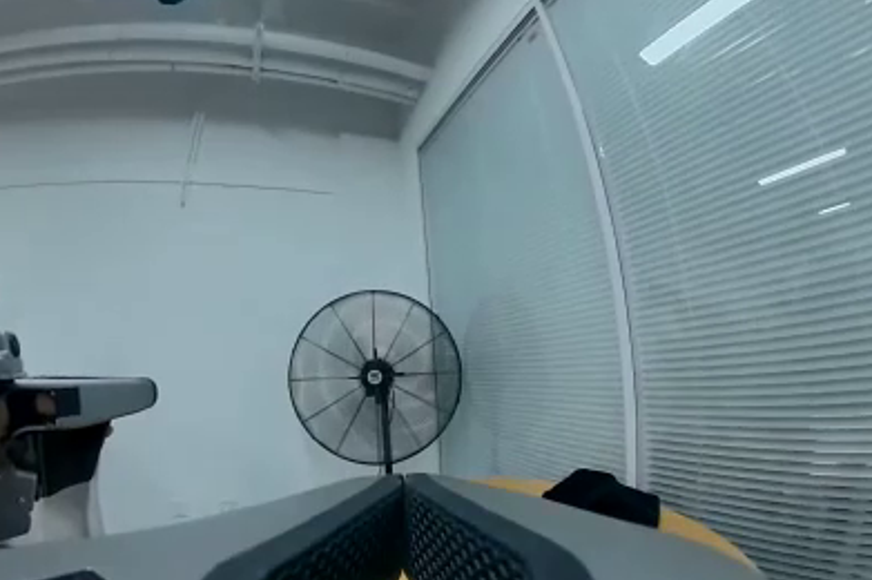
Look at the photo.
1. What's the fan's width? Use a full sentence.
The physical width of the fan comes out to 73.6 cm.
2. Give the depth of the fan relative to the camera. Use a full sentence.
The photo places the fan at a depth of 144.2 cm.
